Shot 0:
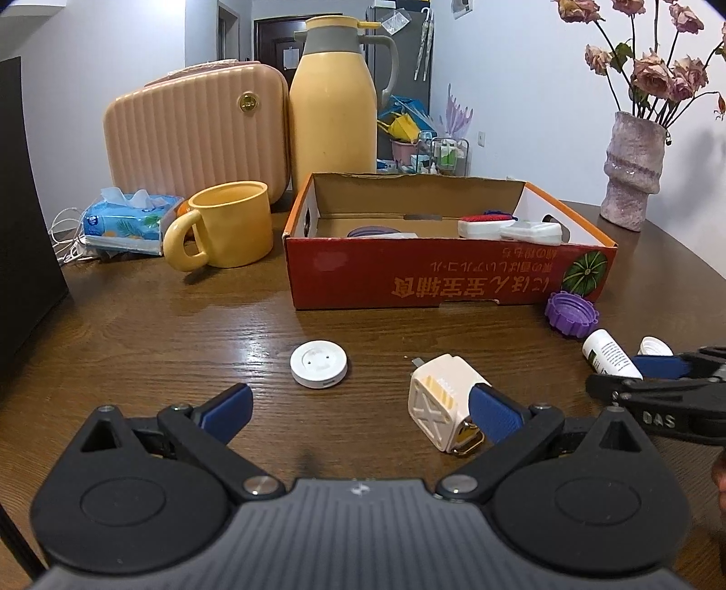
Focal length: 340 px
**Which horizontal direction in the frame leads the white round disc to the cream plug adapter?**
right

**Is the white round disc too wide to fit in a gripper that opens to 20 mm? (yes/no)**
yes

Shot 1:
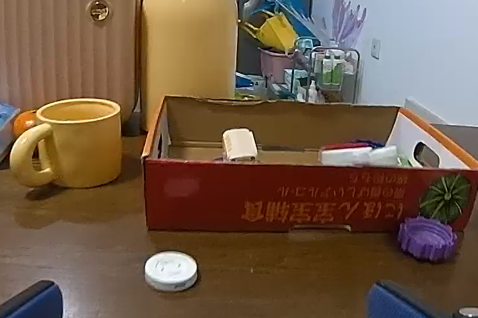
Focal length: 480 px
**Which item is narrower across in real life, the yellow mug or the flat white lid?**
flat white lid

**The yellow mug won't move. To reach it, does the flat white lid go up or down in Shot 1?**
up

